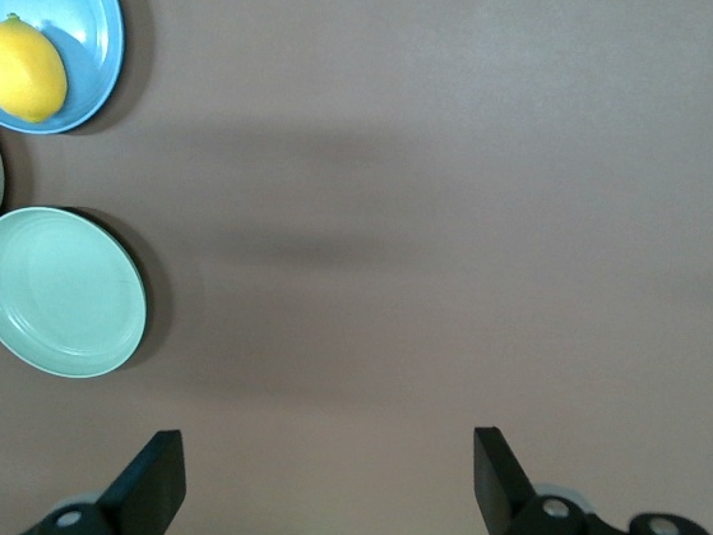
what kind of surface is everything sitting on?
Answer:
a plain greyish-beige flat surface
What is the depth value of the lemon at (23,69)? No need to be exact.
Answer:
About 0.42 m.
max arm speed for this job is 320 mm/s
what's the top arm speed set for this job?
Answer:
320 mm/s
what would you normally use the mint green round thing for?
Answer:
it's a plate, normally used for serving or holding food.
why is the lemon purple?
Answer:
it isn't, the lemon is yellow
